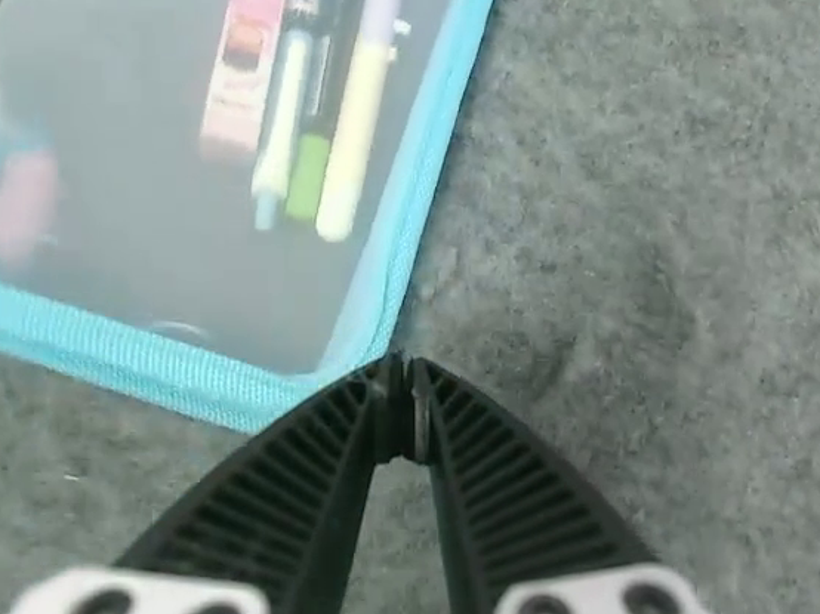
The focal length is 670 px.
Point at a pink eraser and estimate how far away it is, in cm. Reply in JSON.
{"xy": [234, 114], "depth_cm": 21.3}
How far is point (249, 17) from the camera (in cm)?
22.2
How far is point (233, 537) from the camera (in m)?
0.086
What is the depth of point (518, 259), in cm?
22.4
